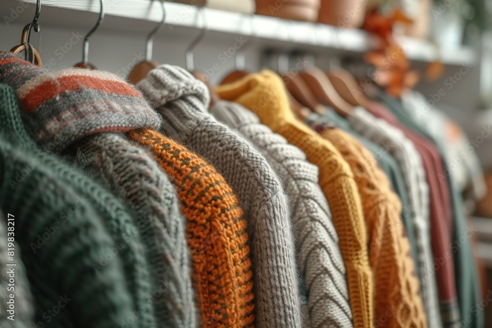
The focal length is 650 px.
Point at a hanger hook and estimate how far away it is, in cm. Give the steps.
Position in the image: (195, 42)
Opposite edges: (187, 70), (202, 6)
Span in pixels = √((202 - 187)² + (70 - 6)²) = 66 px
Real span ≈ 10.6 cm
Depth = focal length × real span / span in pixels = 650 × 10.6 / 66 = 104.4 cm
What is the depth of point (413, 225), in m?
0.977
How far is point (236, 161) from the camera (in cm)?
75.0
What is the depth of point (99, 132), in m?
0.689
